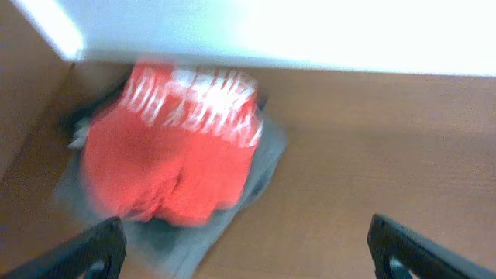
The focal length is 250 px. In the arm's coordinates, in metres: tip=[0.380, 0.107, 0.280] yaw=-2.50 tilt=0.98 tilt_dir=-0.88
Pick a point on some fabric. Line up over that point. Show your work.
Fabric: pixel (173, 140)
Where the gripper would land: (259, 268)
Gap right in the picture ≈ -0.097 m
Gap up in the picture ≈ 0.125 m
Picture right, in the arm's axes = (cos(yaw), sin(yaw)) = (cos(-2.50), sin(-2.50)) = (-0.801, -0.598)
Picture up, in the arm's axes = (-sin(yaw), cos(yaw)) = (0.598, -0.801)
Move = gap right × picture right + gap up × picture up = -0.097 × (-0.801, -0.598) + 0.125 × (0.598, -0.801) = (0.152, -0.042) m
New position = tip + move = (0.380, 0.107) + (0.152, -0.042) = (0.532, 0.065) m
Length of the move = √(0.152² + (-0.042)²) = 0.158 m
Already lined up (within 0.02 m)? 0.158 ≥ 0.02, so no
